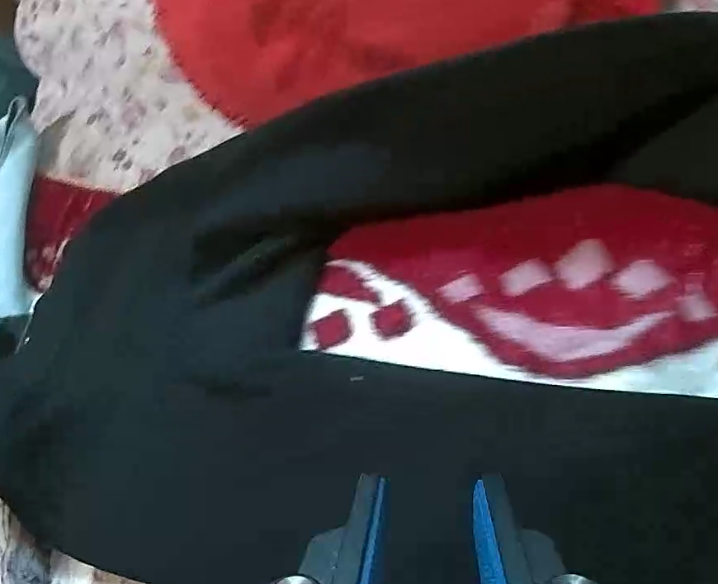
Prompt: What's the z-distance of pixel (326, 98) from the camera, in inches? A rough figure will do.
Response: about 11 in

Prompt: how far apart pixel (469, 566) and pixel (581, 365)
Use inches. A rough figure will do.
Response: about 3 in

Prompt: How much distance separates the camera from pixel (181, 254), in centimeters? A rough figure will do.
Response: about 32 cm

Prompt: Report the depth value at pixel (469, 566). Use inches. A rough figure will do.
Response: about 6 in

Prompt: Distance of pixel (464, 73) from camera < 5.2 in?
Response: no

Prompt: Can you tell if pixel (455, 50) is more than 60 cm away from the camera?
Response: no

